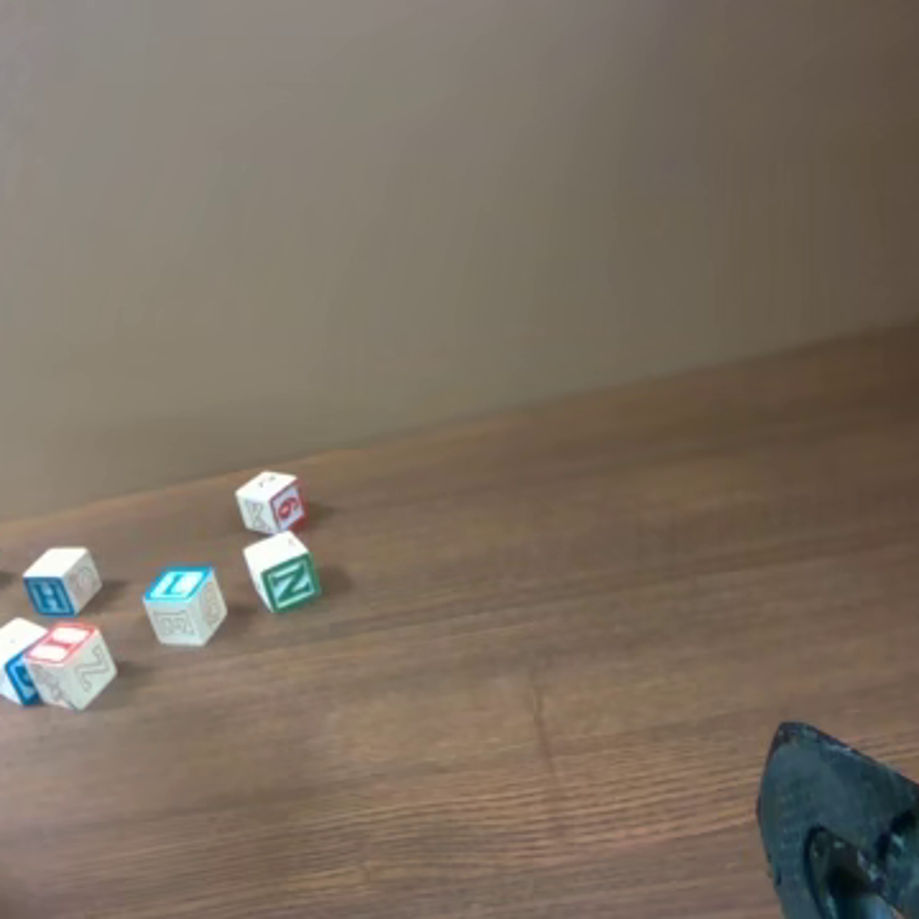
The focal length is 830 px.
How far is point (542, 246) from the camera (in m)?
0.592
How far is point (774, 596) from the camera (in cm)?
38.2
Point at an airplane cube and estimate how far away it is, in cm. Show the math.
Pixel: (59, 578)
Endpoints: (35, 607), (88, 555)
Span in pixels = √((88 - 35)² + (607 - 555)²) = 74 px
Real span ≈ 4.4 cm
Distance from the camera = focal length · real span / span in pixels = 830 · 4.4 / 74 = 49.4 cm
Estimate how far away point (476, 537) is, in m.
0.484
